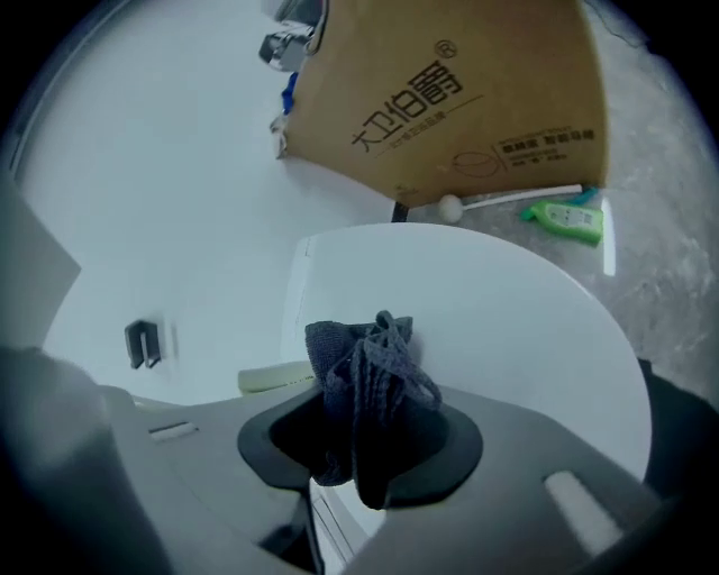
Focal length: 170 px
farther of the point at (276,349) and the point at (400,408): The point at (276,349).
depth excess of the point at (251,316) over the point at (256,420): 54.6 cm.
the point at (409,201) to the point at (256,420) straight line: 88.4 cm.
